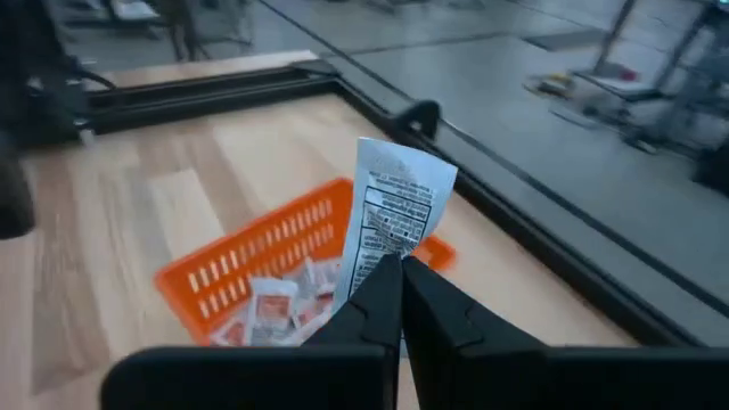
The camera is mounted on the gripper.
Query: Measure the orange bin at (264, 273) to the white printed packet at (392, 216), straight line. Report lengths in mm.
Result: approximately 181mm
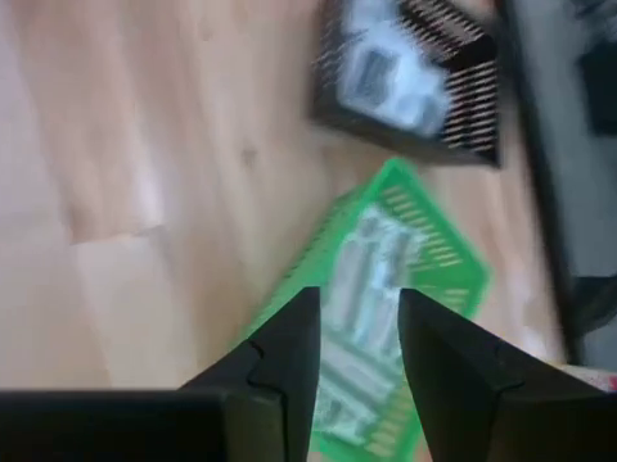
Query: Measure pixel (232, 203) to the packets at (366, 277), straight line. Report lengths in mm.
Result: approximately 91mm
